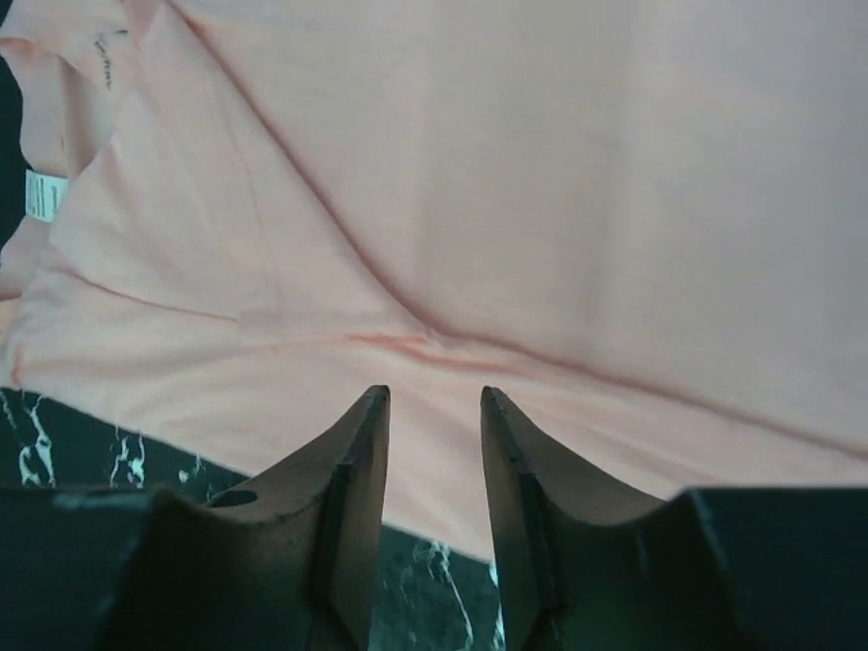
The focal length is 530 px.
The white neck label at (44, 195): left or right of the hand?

Left, no doubt.

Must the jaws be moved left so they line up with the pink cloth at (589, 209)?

No.

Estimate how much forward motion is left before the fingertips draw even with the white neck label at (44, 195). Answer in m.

That'd be 0.163 metres.

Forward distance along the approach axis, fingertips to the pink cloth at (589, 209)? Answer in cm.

11.2 centimetres ahead.

